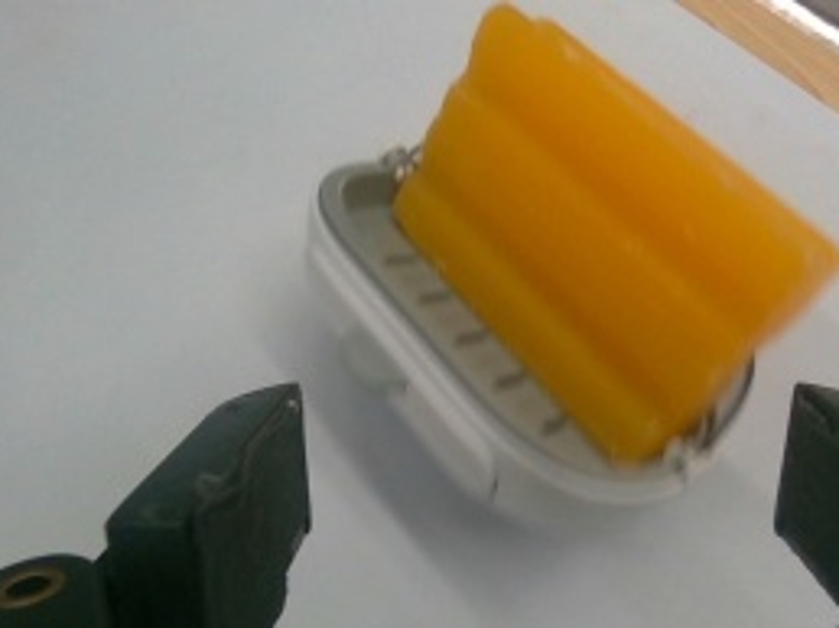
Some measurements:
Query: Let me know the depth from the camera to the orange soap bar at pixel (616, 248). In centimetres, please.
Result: Roughly 16.8 centimetres
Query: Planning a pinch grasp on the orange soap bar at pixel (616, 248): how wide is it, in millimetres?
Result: Roughly 66 millimetres
